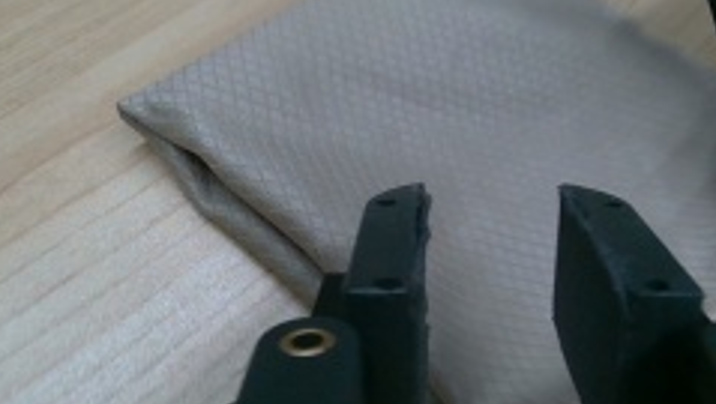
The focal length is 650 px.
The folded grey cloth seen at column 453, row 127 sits 16.2 cm from the camera.
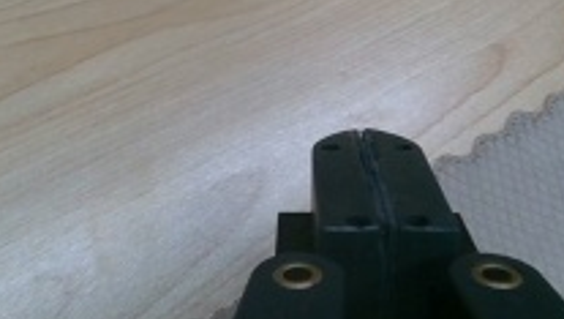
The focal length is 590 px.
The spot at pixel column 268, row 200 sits 14.6 cm from the camera.
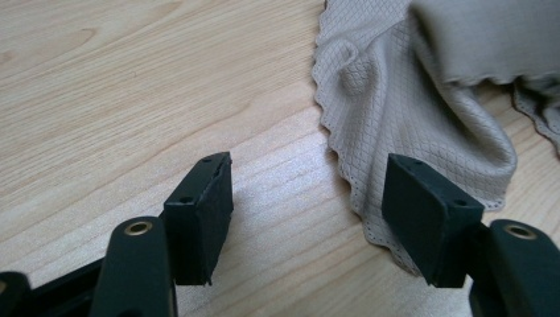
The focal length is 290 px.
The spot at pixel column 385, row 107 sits 10.6 cm from the camera.
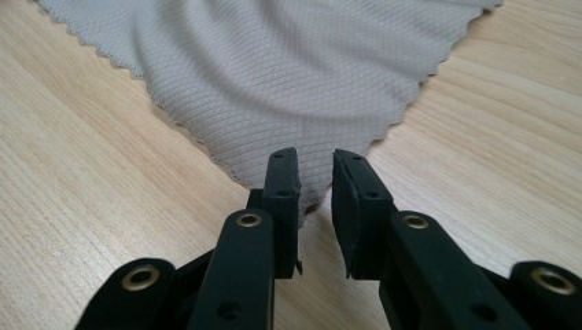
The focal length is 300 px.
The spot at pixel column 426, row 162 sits 12.8 cm from the camera.
